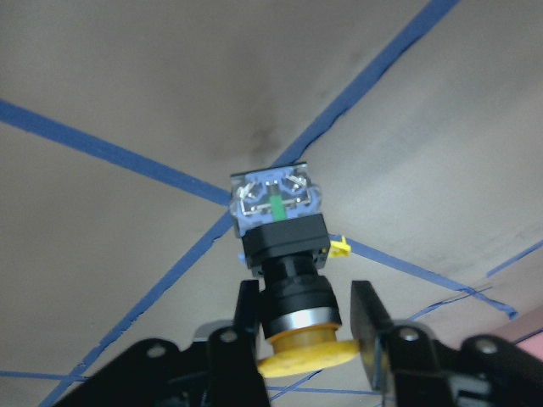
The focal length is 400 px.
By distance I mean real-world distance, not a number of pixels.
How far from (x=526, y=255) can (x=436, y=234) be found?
11.5 centimetres

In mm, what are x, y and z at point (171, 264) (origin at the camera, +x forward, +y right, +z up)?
(240, -64, -37)

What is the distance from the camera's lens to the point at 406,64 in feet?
0.553

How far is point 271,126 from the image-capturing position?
17.8cm

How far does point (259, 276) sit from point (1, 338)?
0.703 ft

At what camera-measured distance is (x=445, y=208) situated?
25.5cm

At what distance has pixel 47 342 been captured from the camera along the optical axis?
0.279m

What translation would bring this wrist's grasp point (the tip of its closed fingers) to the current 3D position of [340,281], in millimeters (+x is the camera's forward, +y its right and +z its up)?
(142, 36, -22)

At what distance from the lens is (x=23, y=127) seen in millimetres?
154

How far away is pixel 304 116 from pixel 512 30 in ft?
0.310

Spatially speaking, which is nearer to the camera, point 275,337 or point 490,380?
point 490,380

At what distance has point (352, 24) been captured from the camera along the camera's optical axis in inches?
5.93

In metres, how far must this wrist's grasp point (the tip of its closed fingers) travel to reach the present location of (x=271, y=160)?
0.070

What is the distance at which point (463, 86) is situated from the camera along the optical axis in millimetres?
184

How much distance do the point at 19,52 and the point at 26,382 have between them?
295mm

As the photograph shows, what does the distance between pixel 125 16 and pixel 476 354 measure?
0.146 meters

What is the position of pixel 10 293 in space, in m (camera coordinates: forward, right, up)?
(0.230, -0.156, -0.053)

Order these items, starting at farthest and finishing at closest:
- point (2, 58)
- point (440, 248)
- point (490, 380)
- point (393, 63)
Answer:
point (440, 248) > point (393, 63) > point (2, 58) > point (490, 380)

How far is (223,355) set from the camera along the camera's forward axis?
10.0cm

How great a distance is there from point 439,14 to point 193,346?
0.492ft

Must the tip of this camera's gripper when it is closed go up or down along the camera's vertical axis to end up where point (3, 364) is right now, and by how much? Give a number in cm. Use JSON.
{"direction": "down", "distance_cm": 8.1}

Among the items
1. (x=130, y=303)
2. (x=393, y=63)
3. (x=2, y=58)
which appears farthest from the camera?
(x=130, y=303)

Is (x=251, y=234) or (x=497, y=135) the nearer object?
(x=251, y=234)

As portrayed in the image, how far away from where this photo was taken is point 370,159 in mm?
207

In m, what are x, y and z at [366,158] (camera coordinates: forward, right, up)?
(0.206, 0.046, 0.022)

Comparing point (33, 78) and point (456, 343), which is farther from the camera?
point (456, 343)

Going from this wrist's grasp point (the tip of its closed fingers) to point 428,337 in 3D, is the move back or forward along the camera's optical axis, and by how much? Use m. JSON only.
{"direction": "back", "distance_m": 0.051}
